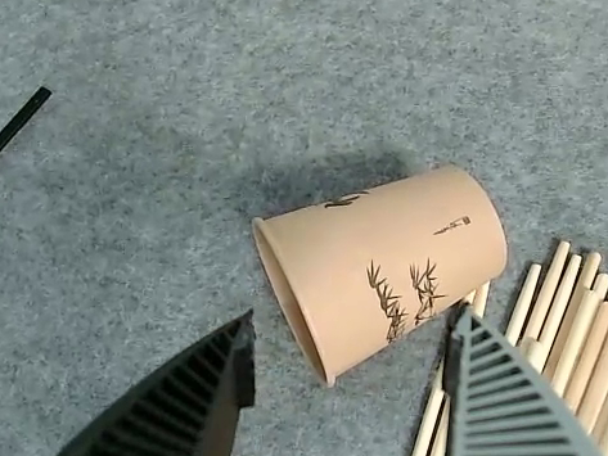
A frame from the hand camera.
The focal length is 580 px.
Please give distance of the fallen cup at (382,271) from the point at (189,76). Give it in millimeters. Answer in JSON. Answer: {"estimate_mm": 175}
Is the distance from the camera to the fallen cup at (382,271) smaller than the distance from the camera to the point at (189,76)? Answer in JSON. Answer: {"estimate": true}
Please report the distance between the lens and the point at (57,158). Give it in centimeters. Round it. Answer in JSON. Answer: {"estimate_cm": 31}
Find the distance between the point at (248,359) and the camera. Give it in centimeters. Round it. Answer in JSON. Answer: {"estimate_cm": 12}
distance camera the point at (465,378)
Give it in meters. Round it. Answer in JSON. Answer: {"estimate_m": 0.10}
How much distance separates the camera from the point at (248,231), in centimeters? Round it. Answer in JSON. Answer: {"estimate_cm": 29}
